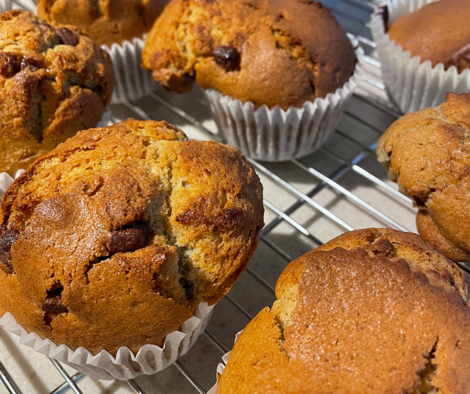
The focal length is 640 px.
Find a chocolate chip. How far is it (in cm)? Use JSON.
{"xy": [129, 238], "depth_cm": 18.4}
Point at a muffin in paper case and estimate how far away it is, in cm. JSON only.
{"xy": [281, 123], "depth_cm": 25.5}
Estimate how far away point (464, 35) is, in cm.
26.2
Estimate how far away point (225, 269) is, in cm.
19.4
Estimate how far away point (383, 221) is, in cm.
25.6
